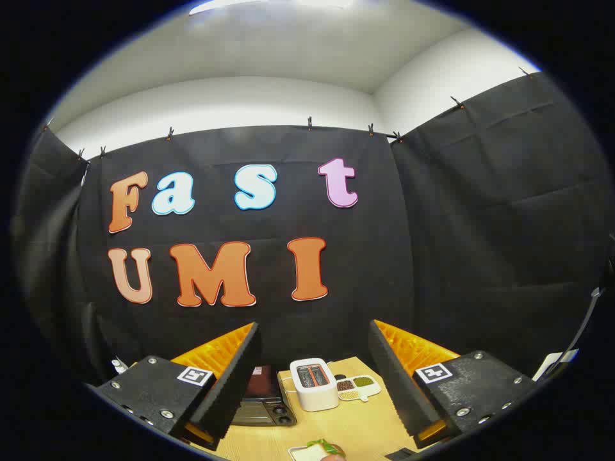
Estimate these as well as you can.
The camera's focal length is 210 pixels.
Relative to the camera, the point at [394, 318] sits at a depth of 34.8 in.
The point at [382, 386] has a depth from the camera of 19.2 in.
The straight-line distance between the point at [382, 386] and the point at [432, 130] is 54.1 in.
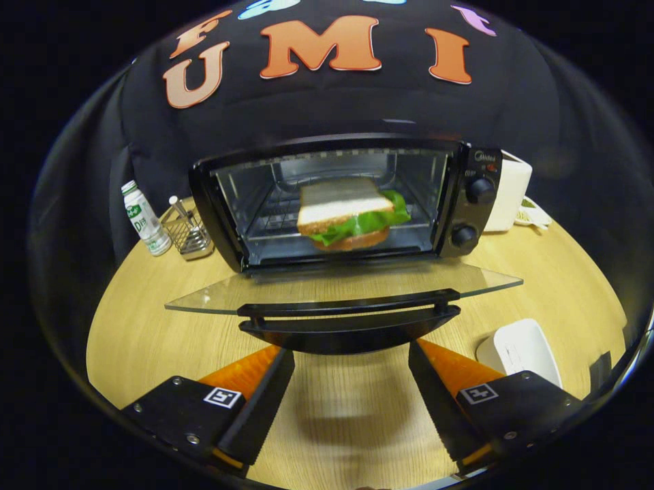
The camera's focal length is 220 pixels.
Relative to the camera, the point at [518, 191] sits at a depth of 10.2 in.
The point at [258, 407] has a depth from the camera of 2.7 in.
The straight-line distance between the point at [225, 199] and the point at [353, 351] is 8.4 in.
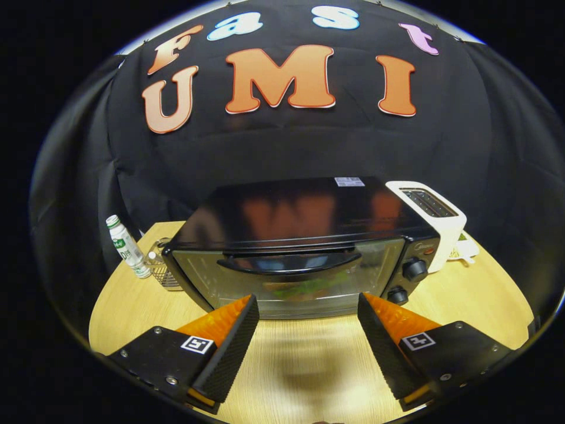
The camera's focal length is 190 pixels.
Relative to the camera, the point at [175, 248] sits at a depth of 7.1 in.
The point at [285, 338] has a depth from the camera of 9.3 in.
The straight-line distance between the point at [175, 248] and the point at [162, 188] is 27.7 in.
